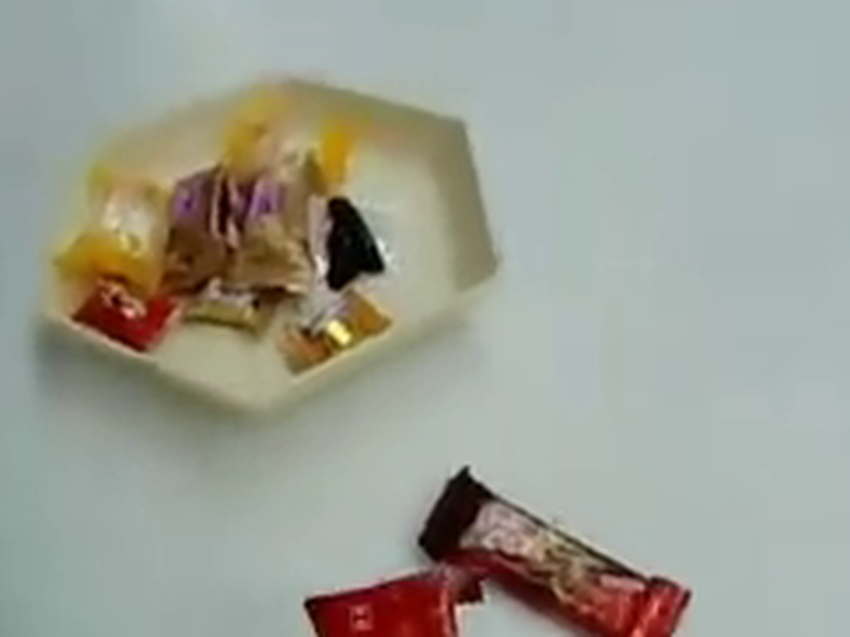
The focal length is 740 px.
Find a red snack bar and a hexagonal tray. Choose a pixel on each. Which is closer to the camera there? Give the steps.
Red snack bar: pixel (624, 607), depth ~ 24.4 cm
Hexagonal tray: pixel (414, 183), depth ~ 36.5 cm
Comparison: 24.4 < 36.5
Answer: red snack bar
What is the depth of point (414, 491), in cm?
27.7
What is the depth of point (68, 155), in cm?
38.9
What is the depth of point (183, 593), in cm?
25.0
